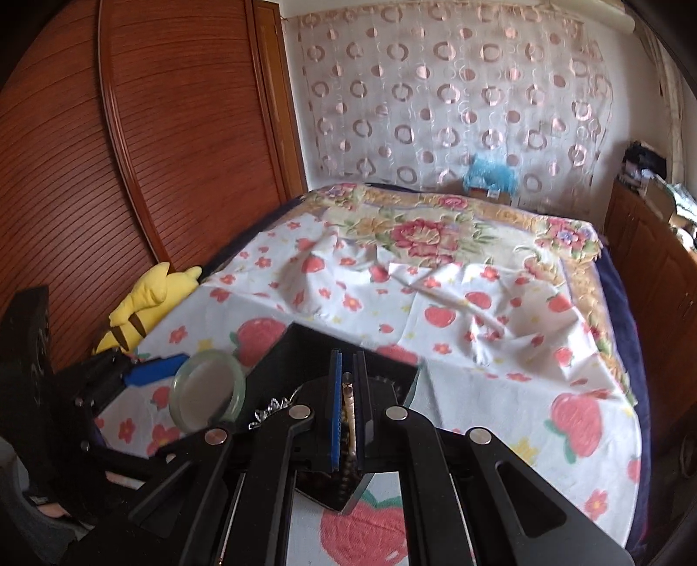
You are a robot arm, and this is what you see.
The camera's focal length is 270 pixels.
Check which of the surface at <431, 207> and the surface at <572, 276> is farther from the camera. The surface at <431, 207>
Compute the norm of the vector from the surface at <340, 163> to the surface at <190, 333>. Approximately 2029 mm
Is the surface at <340, 163> set back farther from the camera than the surface at <190, 333>? Reply YES or NO. YES
